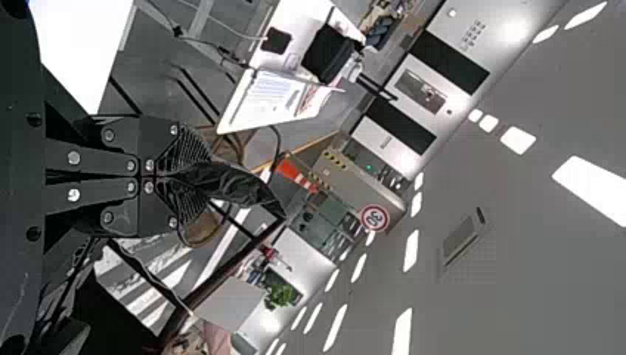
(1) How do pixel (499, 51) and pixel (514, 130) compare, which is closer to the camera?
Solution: Should be pixel (514, 130).
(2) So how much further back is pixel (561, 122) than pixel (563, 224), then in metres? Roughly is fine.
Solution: Estimated 1.1 m.
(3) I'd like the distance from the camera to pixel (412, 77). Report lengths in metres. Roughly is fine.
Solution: Around 8.6 m.
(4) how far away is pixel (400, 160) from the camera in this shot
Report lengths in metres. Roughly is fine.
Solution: Around 9.3 m.
